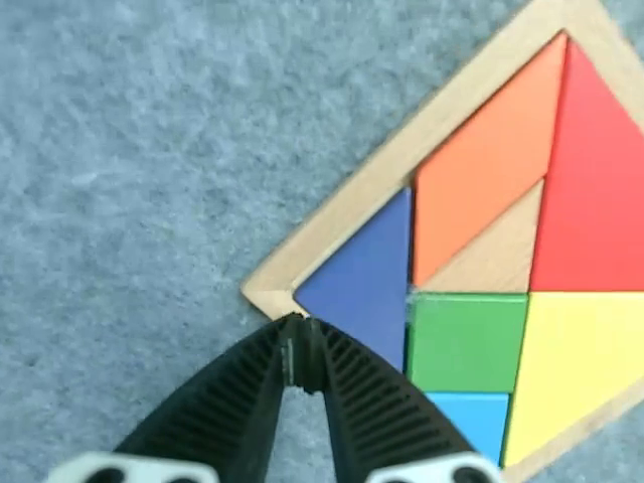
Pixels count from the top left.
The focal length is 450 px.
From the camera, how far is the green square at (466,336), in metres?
Approx. 0.140 metres
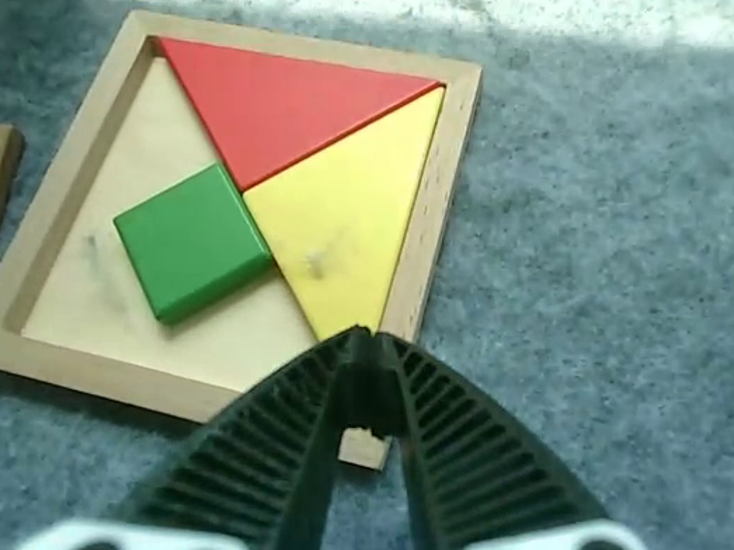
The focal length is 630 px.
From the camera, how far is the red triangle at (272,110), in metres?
Approx. 0.192 metres
